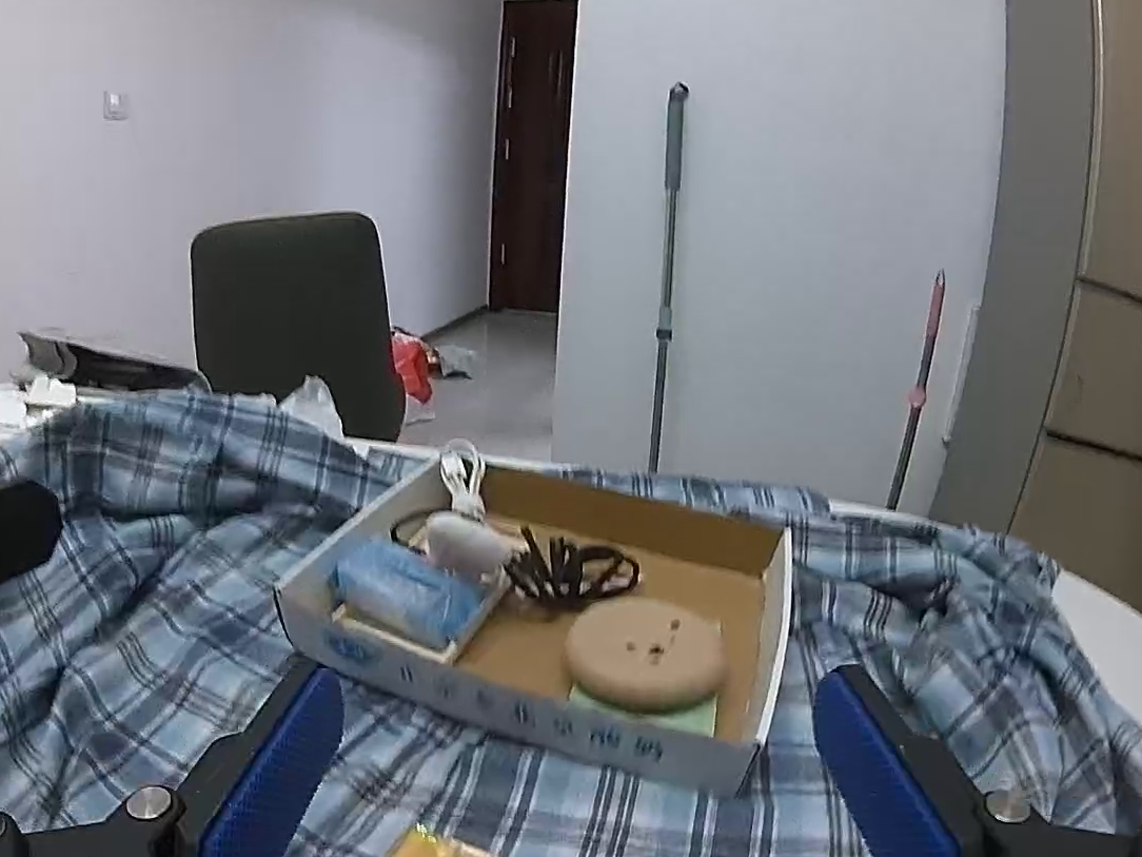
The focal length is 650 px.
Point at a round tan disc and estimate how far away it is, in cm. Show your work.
Position in the image: (644, 657)
Edges: (566, 664), (725, 647)
Apparent size = sqrt((725 - 566)^2 + (664 - 647)^2) = 160 px
Real size ≈ 8.0 cm
Distance from the camera = focal length * real size / apparent size = 650 * 8.0 / 160 = 32.5 cm
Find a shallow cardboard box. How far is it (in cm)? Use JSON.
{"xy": [513, 717], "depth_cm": 27.2}
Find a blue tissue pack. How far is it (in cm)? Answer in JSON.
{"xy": [408, 592], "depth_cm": 32.6}
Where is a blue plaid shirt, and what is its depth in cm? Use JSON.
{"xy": [135, 630], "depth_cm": 30.0}
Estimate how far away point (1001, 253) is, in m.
1.055
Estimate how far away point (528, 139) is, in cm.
371.2
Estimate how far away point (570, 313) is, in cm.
146.1
